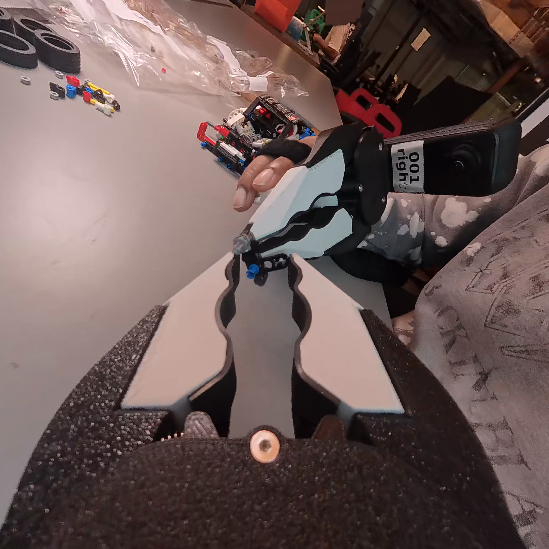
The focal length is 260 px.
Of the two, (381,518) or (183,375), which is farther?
(183,375)

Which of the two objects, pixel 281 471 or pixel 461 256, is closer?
pixel 281 471

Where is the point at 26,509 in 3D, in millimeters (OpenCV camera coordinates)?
(-45, 42, 43)

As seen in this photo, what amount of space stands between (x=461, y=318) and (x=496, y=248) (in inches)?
3.40

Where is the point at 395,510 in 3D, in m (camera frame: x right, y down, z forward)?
(0.020, 0.040, 0.043)

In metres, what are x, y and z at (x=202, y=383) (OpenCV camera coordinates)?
(-0.019, 0.029, 0.066)

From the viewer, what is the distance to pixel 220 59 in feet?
1.634

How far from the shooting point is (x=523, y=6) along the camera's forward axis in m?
4.490

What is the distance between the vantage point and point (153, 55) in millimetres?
416

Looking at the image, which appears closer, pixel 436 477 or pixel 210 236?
pixel 436 477

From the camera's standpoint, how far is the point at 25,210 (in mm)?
184

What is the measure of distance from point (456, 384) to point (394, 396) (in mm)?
236

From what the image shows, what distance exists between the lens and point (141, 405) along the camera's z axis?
61 mm

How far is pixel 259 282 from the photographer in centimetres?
15.1

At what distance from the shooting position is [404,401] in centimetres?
6.5

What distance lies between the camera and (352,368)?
0.073 meters

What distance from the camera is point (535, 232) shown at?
261 millimetres

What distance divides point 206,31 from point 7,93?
25.75 inches

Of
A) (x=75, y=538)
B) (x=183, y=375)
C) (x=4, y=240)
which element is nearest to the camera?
(x=75, y=538)

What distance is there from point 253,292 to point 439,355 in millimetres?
203

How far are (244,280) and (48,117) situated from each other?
0.254 m

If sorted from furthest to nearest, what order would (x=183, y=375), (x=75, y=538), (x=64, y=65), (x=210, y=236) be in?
1. (x=64, y=65)
2. (x=210, y=236)
3. (x=183, y=375)
4. (x=75, y=538)

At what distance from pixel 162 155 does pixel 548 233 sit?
0.412 metres
